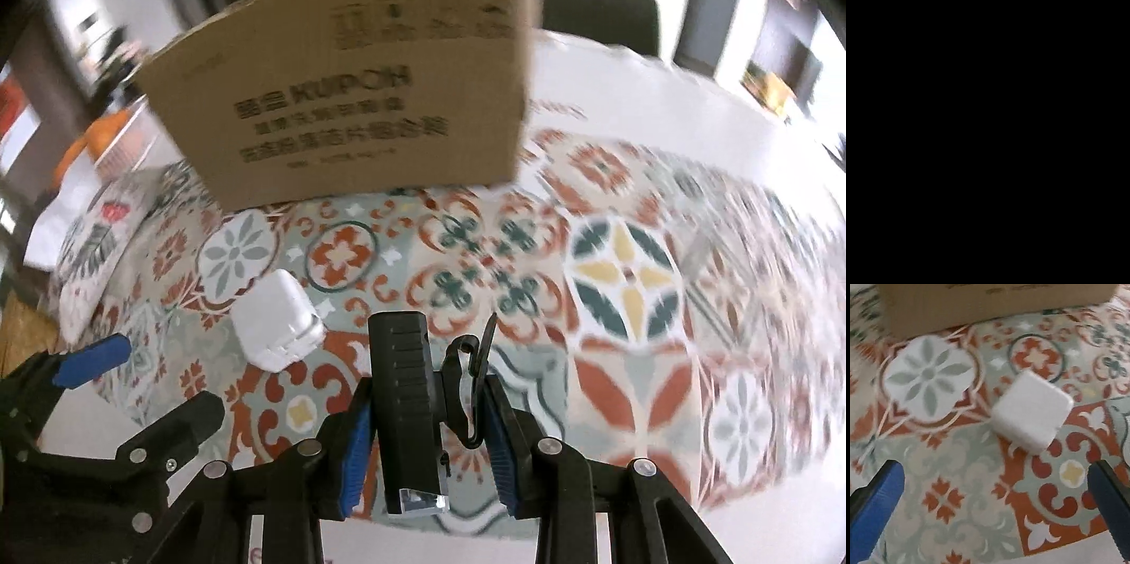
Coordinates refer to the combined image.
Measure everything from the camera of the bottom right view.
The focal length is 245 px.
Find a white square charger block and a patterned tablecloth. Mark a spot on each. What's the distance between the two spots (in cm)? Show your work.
White square charger block: at (1030, 410), depth ≈ 15.4 cm
Patterned tablecloth: at (939, 483), depth ≈ 15.8 cm
Gap across the image ≈ 7.9 cm
Depth gap = 15.8 - 15.4 = 0.4 cm
Distance = √(gap across the image² + depth gap²) = √(7.9² + 0.4²) = 7.9 cm
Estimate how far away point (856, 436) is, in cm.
16.8
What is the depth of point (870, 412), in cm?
17.8
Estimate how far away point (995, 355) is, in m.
0.206
